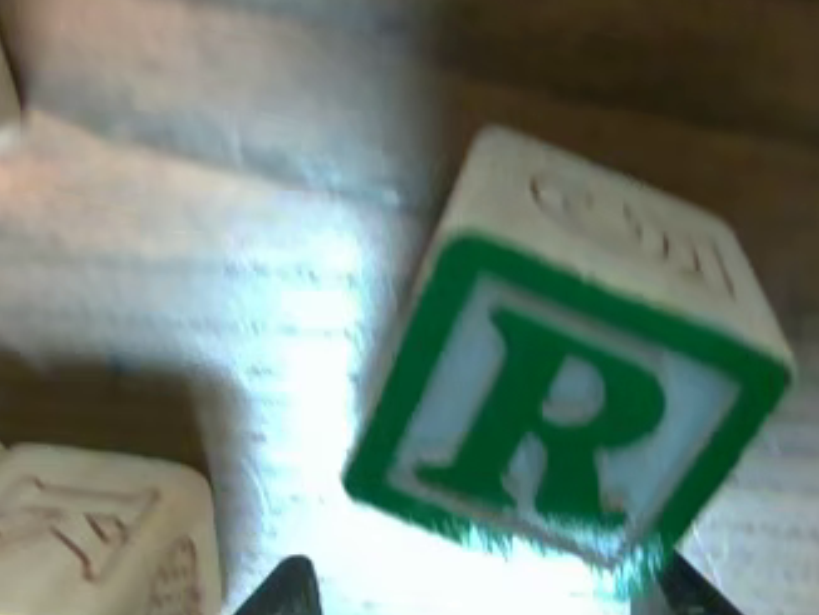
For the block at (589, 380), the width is 3.0 cm.
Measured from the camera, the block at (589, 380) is 6.6 cm away.
